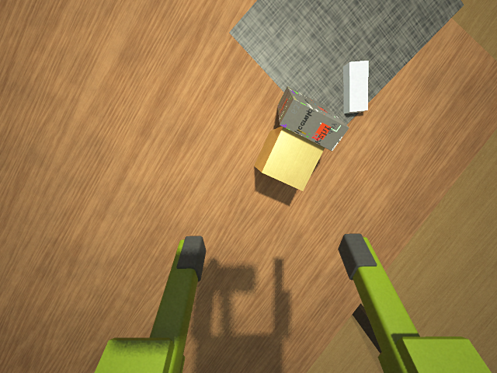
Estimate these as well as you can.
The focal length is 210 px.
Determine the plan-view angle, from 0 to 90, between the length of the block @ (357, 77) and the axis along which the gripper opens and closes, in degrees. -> 86 degrees
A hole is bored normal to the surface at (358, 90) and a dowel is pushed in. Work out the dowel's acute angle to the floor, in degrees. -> 90 degrees
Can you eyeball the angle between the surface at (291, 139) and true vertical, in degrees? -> 90 degrees
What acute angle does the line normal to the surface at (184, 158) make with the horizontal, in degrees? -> 90 degrees
